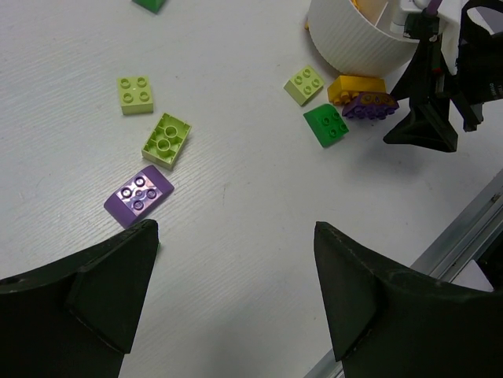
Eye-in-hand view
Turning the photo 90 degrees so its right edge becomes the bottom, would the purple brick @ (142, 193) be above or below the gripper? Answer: Above.
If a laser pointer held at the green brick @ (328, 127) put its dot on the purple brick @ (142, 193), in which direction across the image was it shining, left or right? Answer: Left.
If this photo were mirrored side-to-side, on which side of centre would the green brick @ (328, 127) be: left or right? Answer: Left.
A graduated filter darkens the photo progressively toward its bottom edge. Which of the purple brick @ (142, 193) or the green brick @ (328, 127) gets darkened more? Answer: The purple brick.
